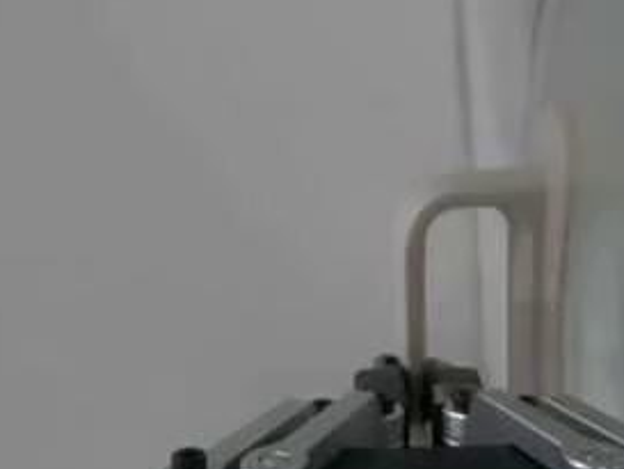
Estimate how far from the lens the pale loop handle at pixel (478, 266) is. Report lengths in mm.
~620 mm.

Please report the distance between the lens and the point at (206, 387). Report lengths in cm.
~66.4 cm.

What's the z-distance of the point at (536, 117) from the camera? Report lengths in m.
~0.355 m.

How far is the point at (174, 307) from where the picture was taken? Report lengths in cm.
~64.9 cm.

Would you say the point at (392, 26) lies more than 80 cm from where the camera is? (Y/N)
N.

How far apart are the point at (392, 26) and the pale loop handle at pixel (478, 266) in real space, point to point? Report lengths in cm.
~20.9 cm.

